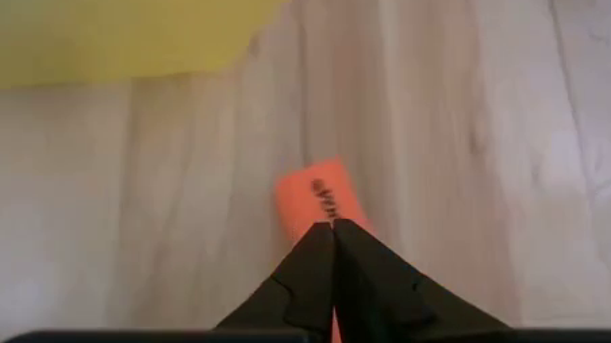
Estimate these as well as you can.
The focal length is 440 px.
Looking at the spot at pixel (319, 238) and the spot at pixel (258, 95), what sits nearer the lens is the spot at pixel (319, 238).
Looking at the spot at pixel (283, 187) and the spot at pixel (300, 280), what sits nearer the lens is the spot at pixel (300, 280).
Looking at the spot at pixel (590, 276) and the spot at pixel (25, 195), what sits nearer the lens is the spot at pixel (25, 195).
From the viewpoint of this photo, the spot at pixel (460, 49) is 0.175 metres away.
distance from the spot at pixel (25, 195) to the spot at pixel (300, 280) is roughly 0.083 metres
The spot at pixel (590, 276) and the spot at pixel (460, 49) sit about 0.099 metres from each other.
